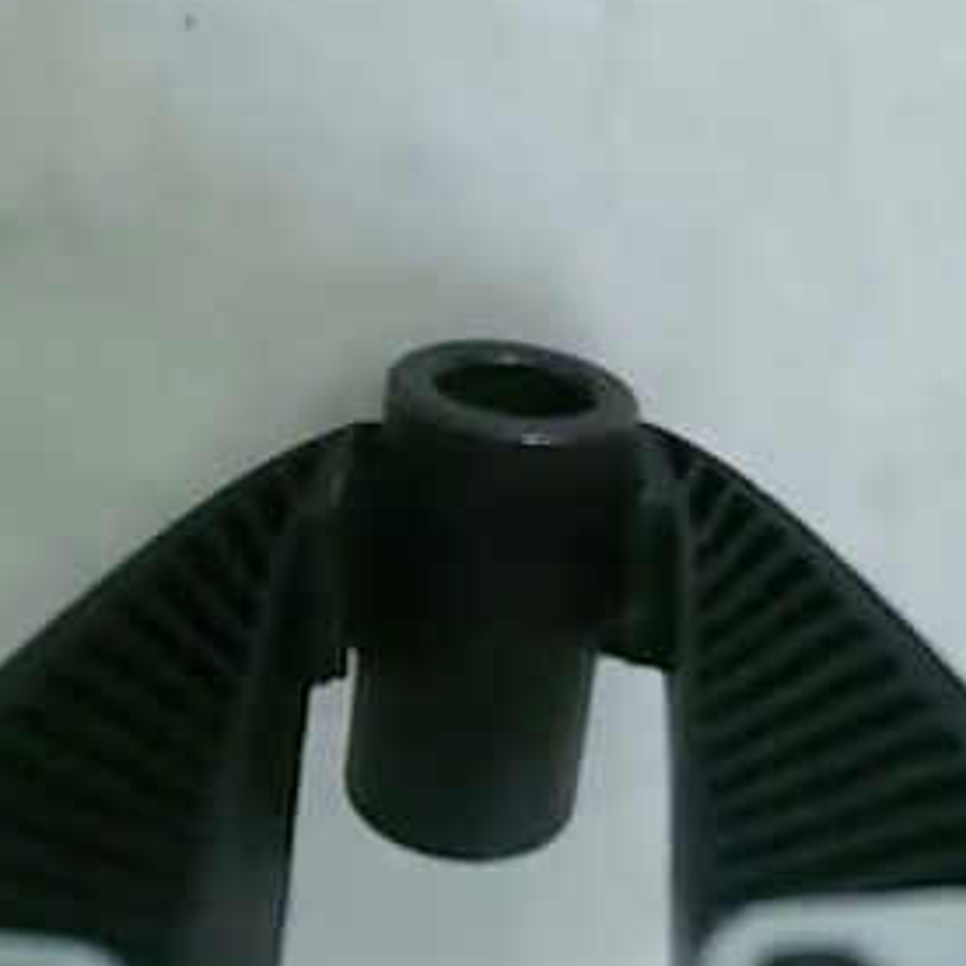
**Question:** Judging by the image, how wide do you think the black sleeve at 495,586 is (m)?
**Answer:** 0.021 metres

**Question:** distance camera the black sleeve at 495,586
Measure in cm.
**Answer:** 11.1 centimetres

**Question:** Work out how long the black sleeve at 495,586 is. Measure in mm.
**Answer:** 39 millimetres

